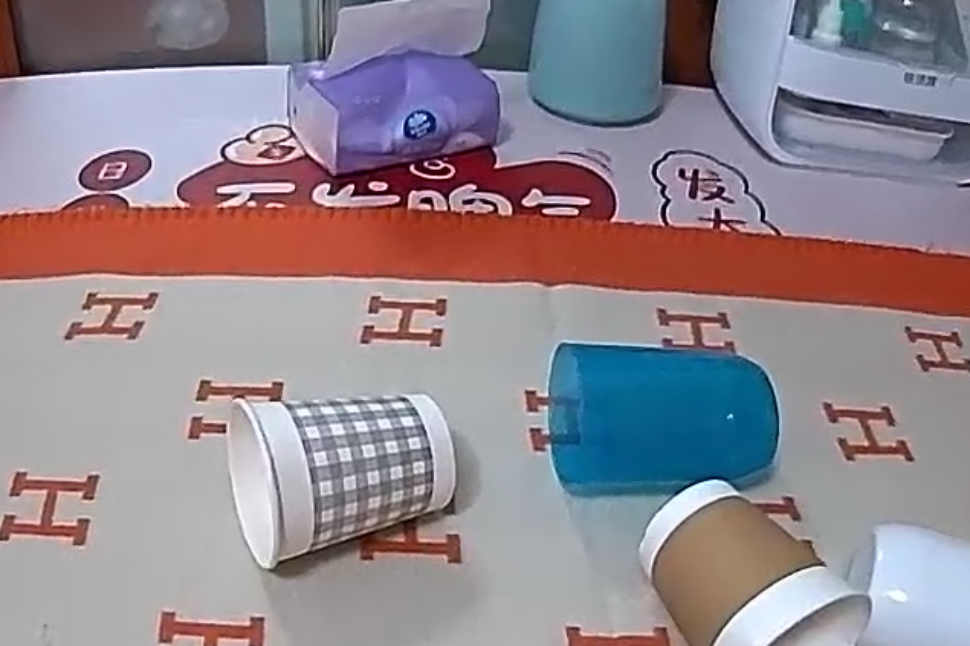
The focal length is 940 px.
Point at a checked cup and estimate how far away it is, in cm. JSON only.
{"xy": [347, 474], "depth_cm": 38.0}
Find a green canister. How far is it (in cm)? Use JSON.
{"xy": [599, 31], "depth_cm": 66.9}
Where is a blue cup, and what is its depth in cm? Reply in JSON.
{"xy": [663, 420], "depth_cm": 41.4}
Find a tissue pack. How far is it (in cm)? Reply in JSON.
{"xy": [396, 112], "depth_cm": 63.9}
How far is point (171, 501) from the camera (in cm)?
43.8
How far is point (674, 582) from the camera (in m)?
0.37
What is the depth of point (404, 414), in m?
0.40
